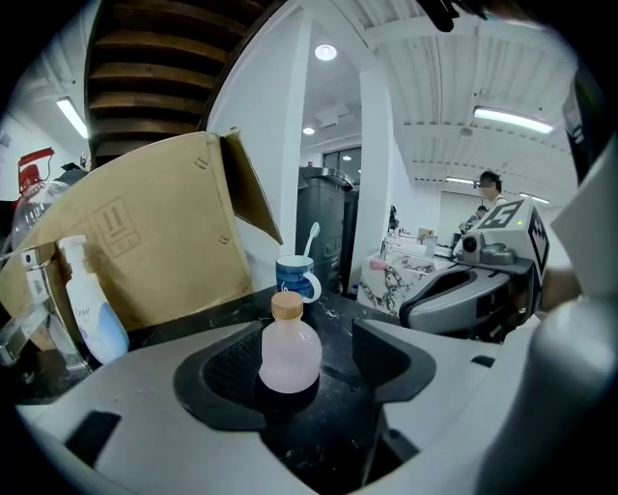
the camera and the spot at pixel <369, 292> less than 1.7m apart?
yes
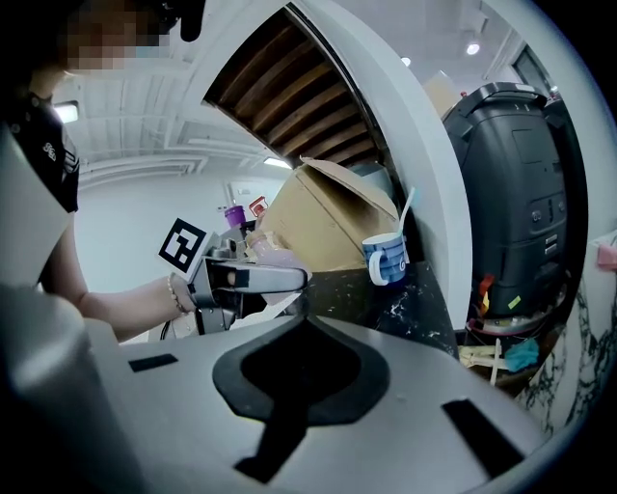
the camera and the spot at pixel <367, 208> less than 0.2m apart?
no
